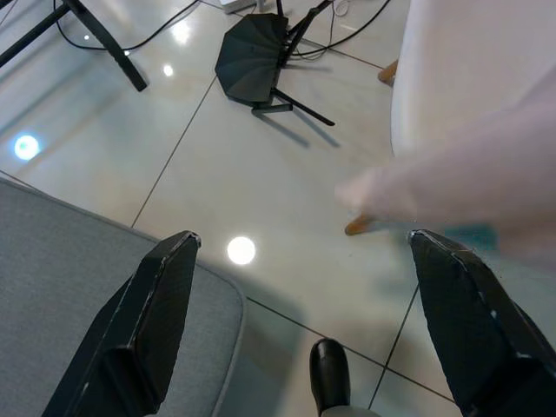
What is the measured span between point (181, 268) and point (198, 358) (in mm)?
287

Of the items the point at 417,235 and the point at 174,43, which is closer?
the point at 417,235

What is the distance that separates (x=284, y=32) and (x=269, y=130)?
0.824 ft

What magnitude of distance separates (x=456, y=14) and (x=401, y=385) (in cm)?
63.2

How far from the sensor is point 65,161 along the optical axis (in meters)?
0.863

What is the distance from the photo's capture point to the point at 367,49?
86.6 cm

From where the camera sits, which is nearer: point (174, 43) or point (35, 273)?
point (35, 273)

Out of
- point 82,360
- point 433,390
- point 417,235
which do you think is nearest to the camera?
point 82,360

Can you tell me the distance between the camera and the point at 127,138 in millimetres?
867

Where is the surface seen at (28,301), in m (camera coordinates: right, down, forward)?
(-0.264, 0.097, 0.369)

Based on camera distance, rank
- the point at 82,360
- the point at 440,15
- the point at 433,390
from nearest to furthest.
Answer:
the point at 82,360
the point at 440,15
the point at 433,390

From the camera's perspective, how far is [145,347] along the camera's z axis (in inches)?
2.81

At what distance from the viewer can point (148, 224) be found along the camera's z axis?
2.725 feet

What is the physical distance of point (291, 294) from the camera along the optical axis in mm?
759

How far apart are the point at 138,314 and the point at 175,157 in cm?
82.8

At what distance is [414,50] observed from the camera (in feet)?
1.245

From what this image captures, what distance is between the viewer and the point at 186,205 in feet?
2.734

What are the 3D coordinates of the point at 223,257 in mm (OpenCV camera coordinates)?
(-130, 110, 803)

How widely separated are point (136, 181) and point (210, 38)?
1.341 feet

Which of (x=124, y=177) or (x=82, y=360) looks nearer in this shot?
(x=82, y=360)

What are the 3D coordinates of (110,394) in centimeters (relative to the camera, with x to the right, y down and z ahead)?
(-3.2, 3.5, 6.6)

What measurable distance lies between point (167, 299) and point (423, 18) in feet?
1.371

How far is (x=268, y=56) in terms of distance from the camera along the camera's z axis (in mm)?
850
